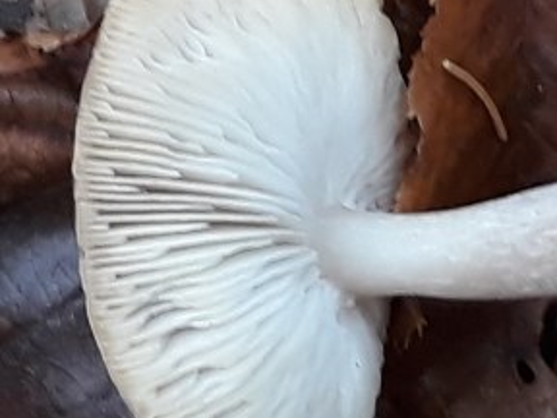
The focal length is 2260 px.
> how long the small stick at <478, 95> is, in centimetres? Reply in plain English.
Maybe 1.1cm.
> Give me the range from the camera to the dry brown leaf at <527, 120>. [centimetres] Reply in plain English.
25.1cm, roughly.
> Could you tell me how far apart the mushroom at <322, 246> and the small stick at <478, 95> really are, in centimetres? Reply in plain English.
Around 2.6cm, point to point.
